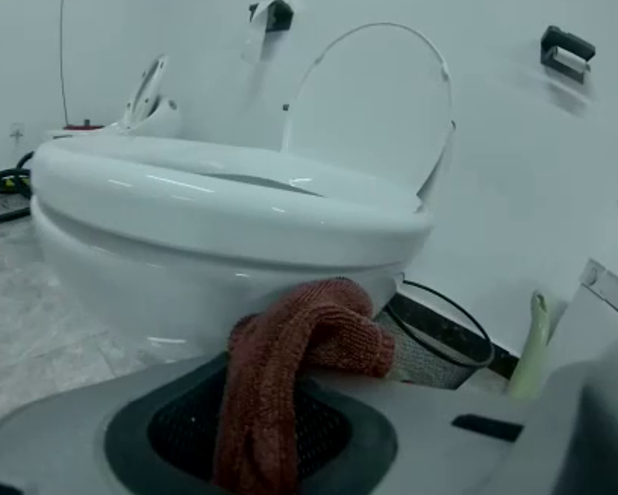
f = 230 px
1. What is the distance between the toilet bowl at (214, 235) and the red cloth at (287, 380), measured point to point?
about 6.2 cm
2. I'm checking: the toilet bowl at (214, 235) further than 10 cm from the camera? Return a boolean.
false
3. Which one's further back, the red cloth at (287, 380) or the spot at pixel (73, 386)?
the spot at pixel (73, 386)
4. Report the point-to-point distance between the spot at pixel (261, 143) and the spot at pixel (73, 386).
about 108.4 cm
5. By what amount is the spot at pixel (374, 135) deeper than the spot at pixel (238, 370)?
about 38.7 cm
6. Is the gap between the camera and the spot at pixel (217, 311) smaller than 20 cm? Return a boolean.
true
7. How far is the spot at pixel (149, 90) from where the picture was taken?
about 71.4 cm
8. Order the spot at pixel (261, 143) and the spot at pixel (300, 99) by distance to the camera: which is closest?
the spot at pixel (300, 99)
